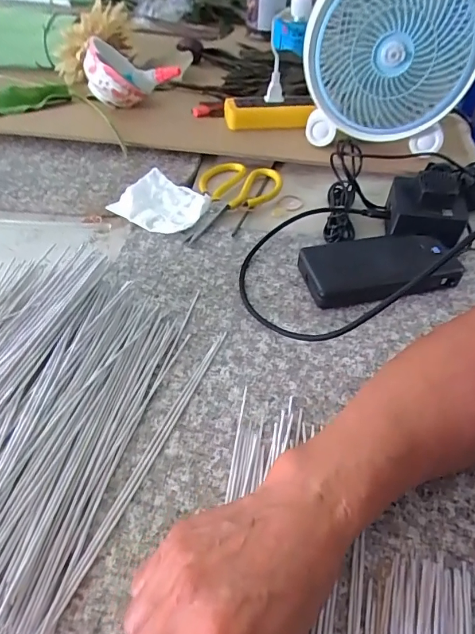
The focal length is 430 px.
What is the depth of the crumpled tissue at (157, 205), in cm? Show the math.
Edge pixels: (106, 209), (210, 198)
Actual size parallel to the image plane ≈ 12.9 cm
Apparent size = sqrt((210 - 106)^2 + (209 - 198)^2) = 105 px
Distance = focal length * actual size / apparent size = 430 * 12.9 / 105 = 52.8 cm
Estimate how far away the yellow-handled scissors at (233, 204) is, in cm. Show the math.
Edge pixels: (185, 241), (280, 175)
Actual size parallel to the image plane ≈ 14.8 cm
Apparent size = sqrt((280 - 185)^2 + (241 - 175)^2) = 116 px
Distance = focal length * actual size / apparent size = 430 * 14.8 / 116 = 54.9 cm
